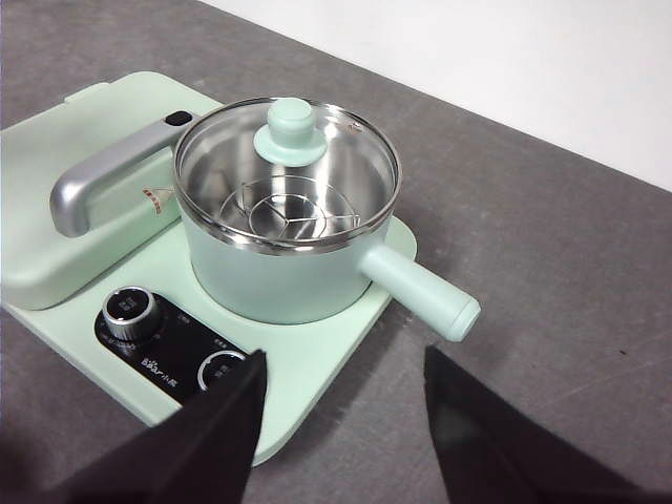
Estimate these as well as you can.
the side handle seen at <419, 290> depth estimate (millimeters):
307
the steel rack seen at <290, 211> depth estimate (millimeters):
375
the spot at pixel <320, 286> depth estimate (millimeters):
318
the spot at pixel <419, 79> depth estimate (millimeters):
694
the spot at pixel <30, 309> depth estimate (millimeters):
328
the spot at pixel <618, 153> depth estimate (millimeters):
611
